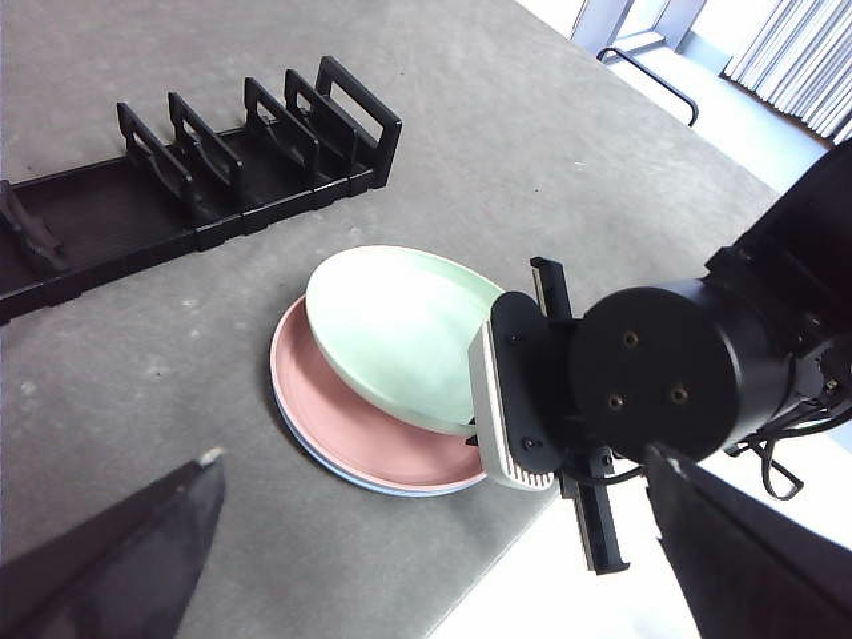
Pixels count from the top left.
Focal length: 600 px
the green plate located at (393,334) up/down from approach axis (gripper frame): 9.9 cm down
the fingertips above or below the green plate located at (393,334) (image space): below
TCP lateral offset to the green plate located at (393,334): 3.3 cm to the left
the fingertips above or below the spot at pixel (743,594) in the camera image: above
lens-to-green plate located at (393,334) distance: 45.6 cm
